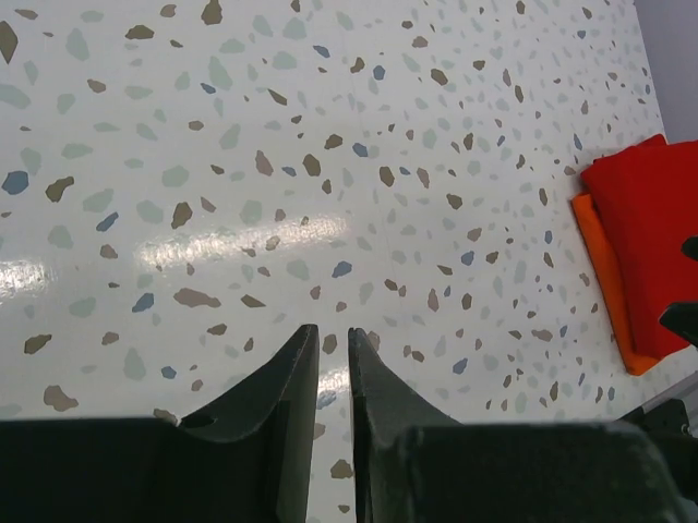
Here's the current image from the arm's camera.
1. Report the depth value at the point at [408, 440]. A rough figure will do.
0.03 m, roughly.
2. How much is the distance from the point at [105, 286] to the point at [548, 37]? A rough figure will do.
Looks like 0.55 m.
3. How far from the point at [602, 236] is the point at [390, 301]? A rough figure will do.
I get 0.28 m.
